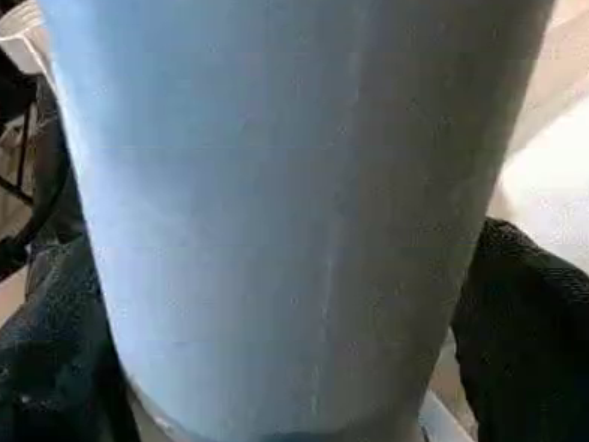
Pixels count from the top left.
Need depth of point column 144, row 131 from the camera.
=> approximately 4.9 cm
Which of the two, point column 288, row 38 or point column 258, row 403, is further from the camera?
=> point column 258, row 403
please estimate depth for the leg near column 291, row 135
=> approximately 4.7 cm
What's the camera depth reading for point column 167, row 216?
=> approximately 5.4 cm
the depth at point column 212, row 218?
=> approximately 5.2 cm
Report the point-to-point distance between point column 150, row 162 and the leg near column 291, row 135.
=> approximately 1.3 cm
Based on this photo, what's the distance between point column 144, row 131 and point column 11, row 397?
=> approximately 3.4 cm
